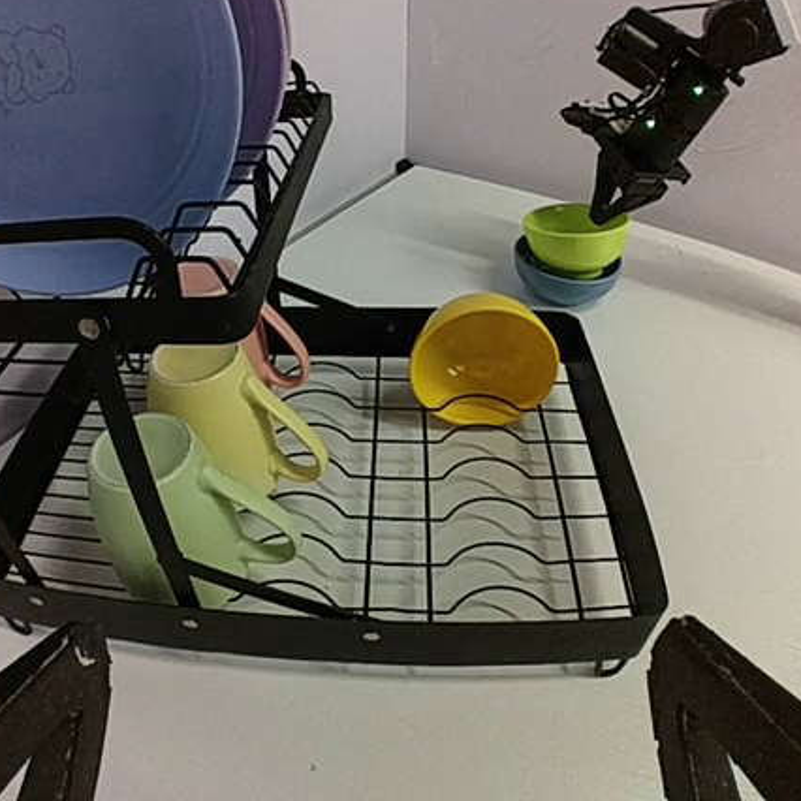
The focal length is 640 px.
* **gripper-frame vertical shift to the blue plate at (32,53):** up: 10.0 centimeters
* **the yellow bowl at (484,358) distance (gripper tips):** 40.0 centimeters
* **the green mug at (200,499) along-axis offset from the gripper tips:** 18.4 centimeters
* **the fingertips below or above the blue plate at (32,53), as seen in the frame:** below
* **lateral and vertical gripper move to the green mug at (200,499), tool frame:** left: 9.1 centimeters; down: 11.8 centimeters
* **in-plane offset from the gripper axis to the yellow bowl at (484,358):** right: 7.8 centimeters; down: 13.1 centimeters
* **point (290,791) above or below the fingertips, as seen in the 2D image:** below
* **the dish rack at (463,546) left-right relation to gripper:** right
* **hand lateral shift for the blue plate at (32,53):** left: 14.2 centimeters
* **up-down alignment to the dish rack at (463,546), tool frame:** down: 20.6 centimeters
